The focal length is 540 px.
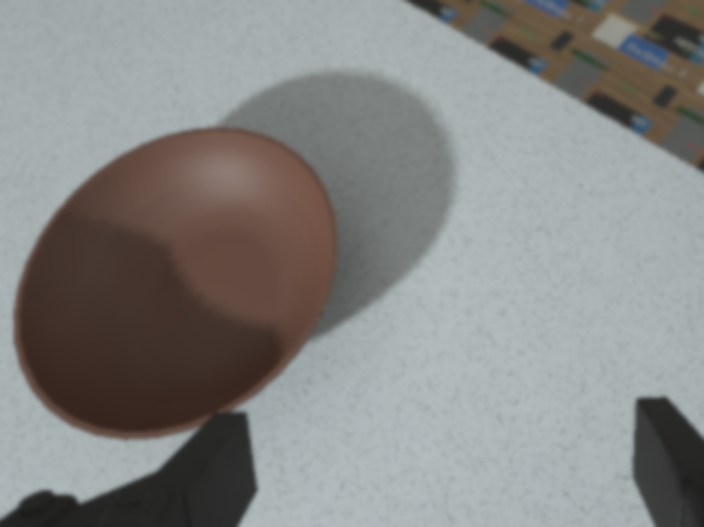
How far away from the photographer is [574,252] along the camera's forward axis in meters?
0.256

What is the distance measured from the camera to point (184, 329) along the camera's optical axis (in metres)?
0.301

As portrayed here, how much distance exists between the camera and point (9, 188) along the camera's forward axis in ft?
1.238

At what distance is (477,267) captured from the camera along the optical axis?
26.9cm

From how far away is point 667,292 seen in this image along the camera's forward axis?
234mm

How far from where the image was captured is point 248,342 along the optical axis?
0.944 ft

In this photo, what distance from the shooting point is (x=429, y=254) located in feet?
0.918

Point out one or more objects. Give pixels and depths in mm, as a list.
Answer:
- bowl [175, 283]: 313 mm

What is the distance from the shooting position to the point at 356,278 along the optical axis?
287mm

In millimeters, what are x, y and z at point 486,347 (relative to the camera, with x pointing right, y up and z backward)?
(66, -40, -254)
